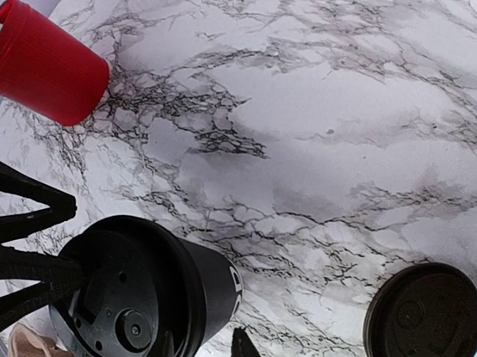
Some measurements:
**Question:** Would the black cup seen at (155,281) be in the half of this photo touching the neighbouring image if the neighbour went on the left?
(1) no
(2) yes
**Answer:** 2

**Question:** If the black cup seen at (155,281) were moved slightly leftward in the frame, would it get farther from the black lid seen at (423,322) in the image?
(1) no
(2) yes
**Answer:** 2

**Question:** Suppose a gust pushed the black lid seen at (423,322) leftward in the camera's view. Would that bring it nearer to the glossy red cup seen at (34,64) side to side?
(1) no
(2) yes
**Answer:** 2

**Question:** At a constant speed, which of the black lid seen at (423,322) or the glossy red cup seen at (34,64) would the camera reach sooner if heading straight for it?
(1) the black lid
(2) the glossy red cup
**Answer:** 1

